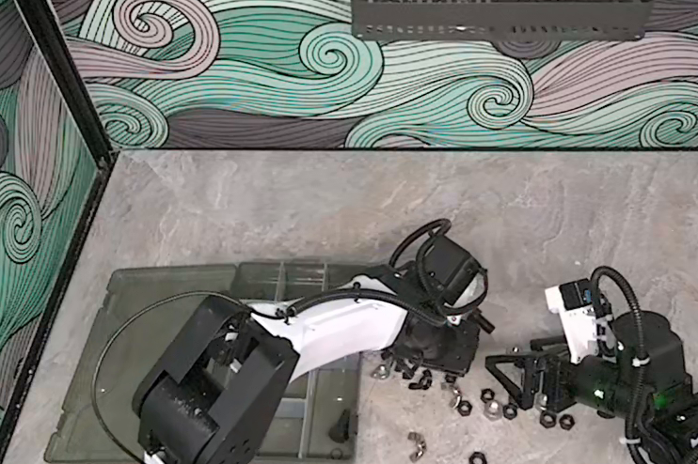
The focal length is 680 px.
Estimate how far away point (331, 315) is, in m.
0.60
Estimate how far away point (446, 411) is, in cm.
92.4
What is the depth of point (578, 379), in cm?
77.2
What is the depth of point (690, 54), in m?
1.13
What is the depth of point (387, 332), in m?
0.67
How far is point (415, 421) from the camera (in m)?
0.92
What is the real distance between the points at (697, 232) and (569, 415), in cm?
41.6
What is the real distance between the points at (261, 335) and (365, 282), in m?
0.16
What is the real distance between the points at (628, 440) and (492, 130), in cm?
67.2
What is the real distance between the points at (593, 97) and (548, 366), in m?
0.59
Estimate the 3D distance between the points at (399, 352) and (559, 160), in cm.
53.4
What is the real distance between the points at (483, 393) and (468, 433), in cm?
6.0
